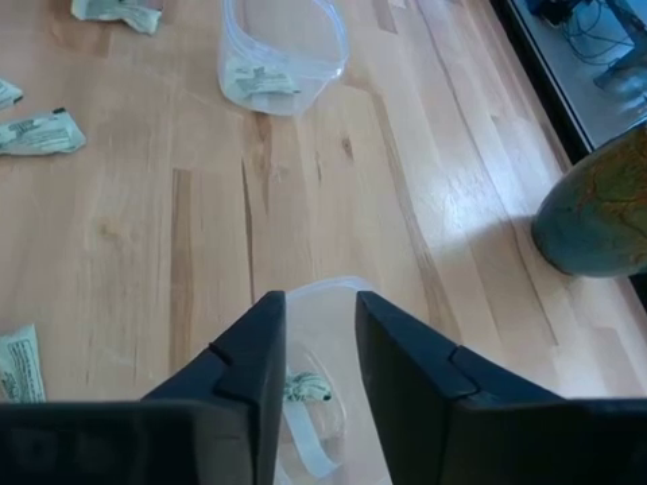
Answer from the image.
Question: depth from camera for the brown mug at 635,196
Tell me briefly.
Answer: Roughly 293 mm.

Question: Estimate the distance between the camera and the spot at 213,78. Tell me briefly.
Answer: I'd estimate 302 mm.

Question: Can you tell me whether the spot at 99,280 or the spot at 90,443 is closer to the camera? Tell me briefly.
Answer: That would be the spot at 90,443.

Question: So how far away from us is the spot at 581,58 in this picture? Tell me briefly.
Answer: Around 3177 mm.

Question: What's the distance between the spot at 90,443 and the brown mug at 635,196? Tell me briefly.
Answer: Approximately 340 mm.

